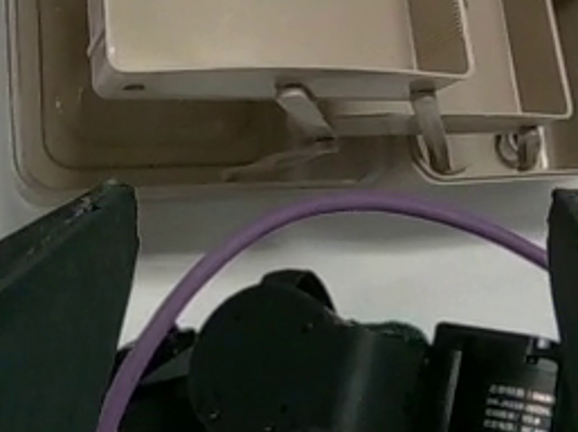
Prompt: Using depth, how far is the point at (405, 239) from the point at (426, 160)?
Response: 4.9 in

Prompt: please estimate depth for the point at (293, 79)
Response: 15.1 in

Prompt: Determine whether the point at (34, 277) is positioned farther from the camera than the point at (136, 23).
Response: no

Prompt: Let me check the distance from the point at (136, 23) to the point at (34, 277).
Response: 11.2 in

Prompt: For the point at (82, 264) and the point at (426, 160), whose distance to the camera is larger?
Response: the point at (426, 160)

